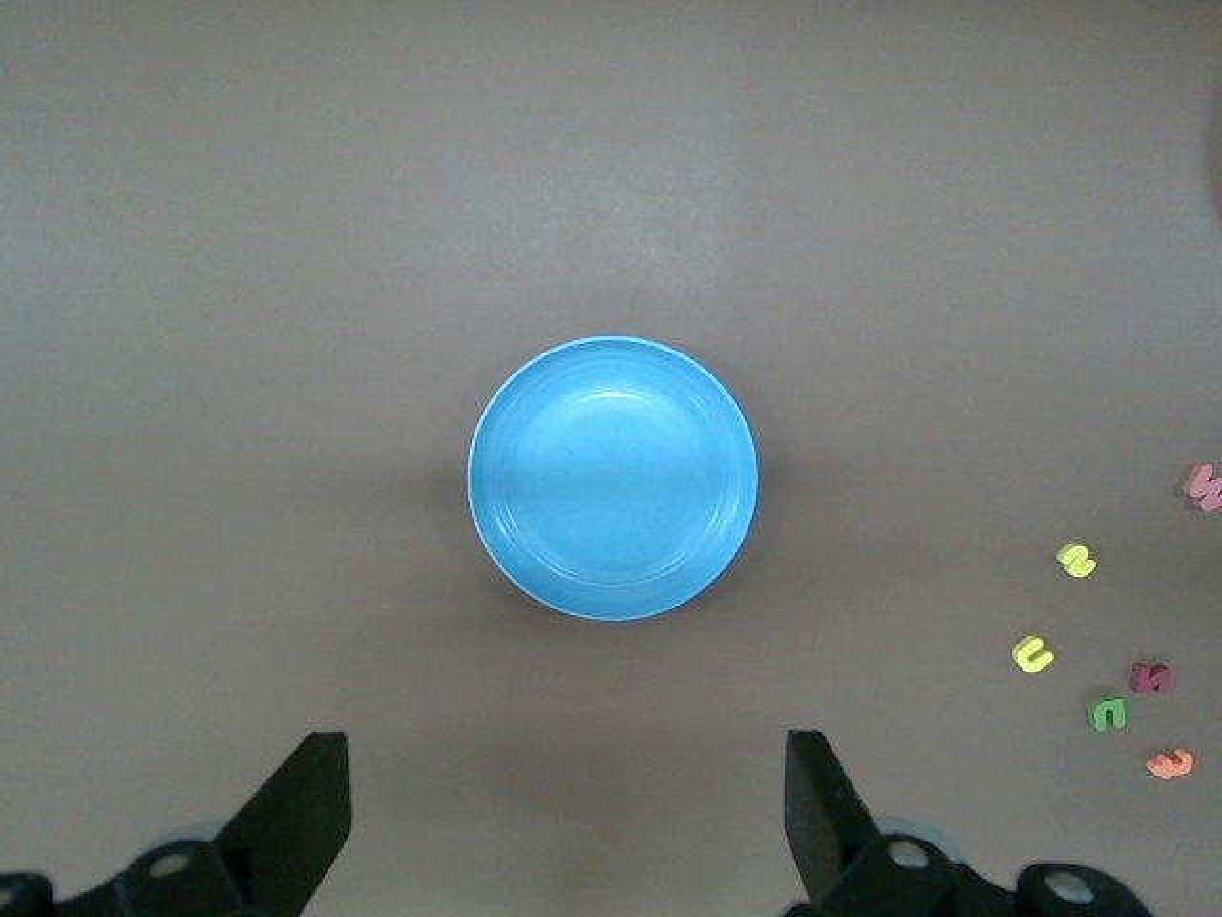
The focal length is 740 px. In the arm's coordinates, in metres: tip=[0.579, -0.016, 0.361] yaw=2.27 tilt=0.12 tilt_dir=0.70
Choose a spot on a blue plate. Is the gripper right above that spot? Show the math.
Blue plate: pixel (613, 476)
Where the gripper would land: (602, 448)
Offset right in the image: about 0.007 m
Offset up in the image: about -0.021 m
Image right, in the arm's axes = (cos(yaw), sin(yaw)) = (cos(2.27), sin(2.27)) = (-0.644, 0.765)
Image up, in the arm's axes = (-sin(yaw), cos(yaw)) = (-0.765, -0.644)
Move = offset right * image right + offset up * image up = 0.007 * (-0.644, 0.765) + (-0.021) * (-0.765, -0.644) = (0.012, 0.019) m
Target = tip + move = (0.579, -0.016) + (0.012, 0.019) = (0.591, 0.003) m
Distance to move = sqrt(0.012^2 + 0.019^2) = 0.022 m
Lined up (within 0.02 m)? 0.022 >= 0.02, so no
